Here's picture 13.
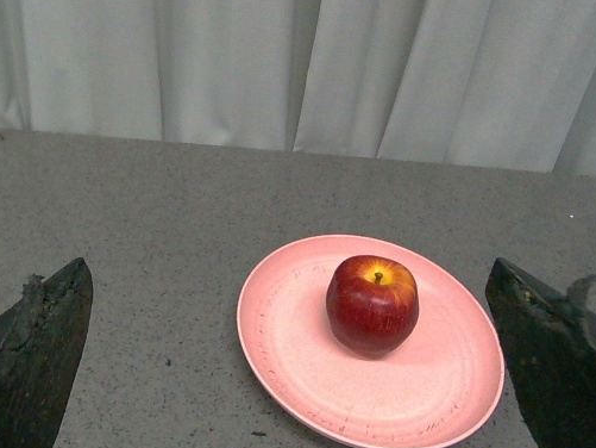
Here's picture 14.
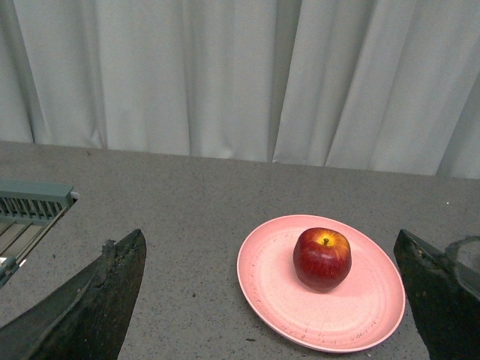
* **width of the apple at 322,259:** 7.3 centimeters
